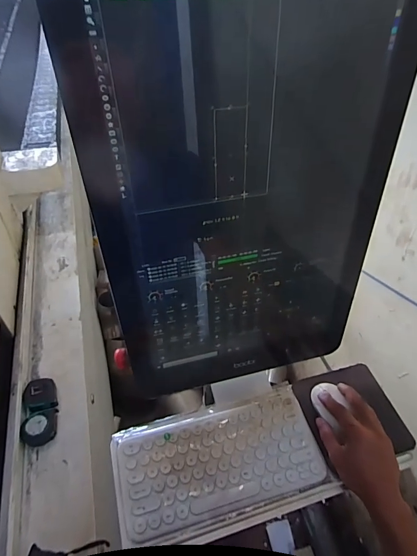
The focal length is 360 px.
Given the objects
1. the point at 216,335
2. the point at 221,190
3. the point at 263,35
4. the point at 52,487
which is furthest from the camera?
the point at 52,487

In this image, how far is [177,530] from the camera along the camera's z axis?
476 millimetres

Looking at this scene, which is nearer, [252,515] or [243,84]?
[243,84]

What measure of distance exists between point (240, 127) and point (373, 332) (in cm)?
86.6

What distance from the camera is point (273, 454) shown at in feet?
1.763

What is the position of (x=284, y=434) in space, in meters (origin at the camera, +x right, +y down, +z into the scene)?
(0.116, 0.237, 0.555)

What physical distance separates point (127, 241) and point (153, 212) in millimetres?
42

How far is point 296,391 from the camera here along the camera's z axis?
2.014 ft

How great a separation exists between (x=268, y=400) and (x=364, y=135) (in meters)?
0.408

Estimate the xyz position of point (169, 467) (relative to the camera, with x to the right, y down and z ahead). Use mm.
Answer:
(-56, 269, 519)

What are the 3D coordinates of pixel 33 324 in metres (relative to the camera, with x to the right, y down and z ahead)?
(-0.534, 0.142, 1.112)

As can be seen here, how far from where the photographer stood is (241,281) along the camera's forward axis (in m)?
0.457

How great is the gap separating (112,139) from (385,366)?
0.961 metres

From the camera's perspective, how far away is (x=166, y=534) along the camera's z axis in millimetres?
470

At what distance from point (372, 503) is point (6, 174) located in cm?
139.3

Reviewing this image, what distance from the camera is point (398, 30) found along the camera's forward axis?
323 millimetres

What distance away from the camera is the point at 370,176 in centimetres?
40.9

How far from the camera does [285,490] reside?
511mm

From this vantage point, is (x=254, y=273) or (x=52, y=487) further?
(x=52, y=487)

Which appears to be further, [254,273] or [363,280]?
[363,280]

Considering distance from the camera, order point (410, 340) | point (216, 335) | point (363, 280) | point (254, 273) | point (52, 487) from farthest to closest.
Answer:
point (363, 280)
point (410, 340)
point (52, 487)
point (216, 335)
point (254, 273)

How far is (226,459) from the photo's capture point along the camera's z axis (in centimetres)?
53.0

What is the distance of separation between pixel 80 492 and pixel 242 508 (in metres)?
0.467
